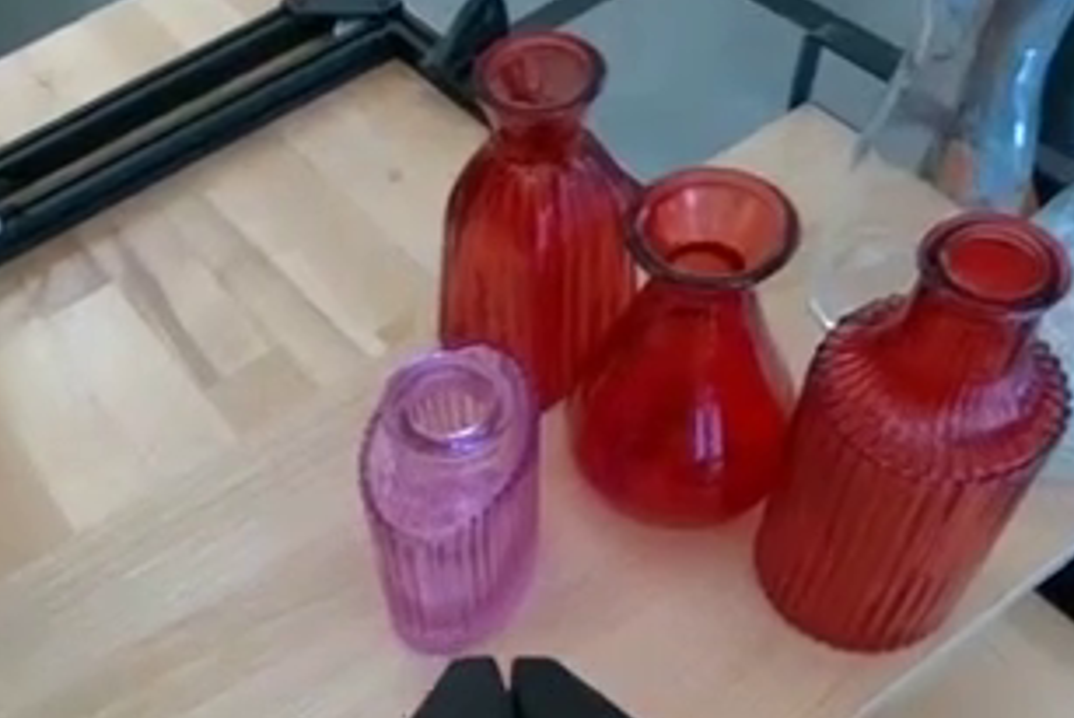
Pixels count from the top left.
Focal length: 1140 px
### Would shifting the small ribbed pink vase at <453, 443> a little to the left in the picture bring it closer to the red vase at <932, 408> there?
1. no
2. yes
1

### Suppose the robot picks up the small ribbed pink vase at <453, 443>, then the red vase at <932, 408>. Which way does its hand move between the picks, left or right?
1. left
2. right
2

